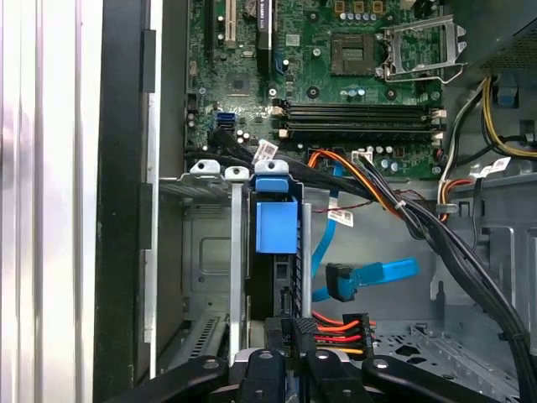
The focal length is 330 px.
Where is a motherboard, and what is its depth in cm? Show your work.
Location: (286, 71)
Edges: (188, 89), (441, 89)
Size in the image = 441 - 188 = 253 px
Actual size: about 24.3 cm
Distance = focal length * actual size / size in the image = 330 * 24.3 / 253 = 31.7 cm
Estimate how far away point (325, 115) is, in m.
0.307
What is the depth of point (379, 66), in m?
0.318
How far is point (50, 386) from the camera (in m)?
0.323
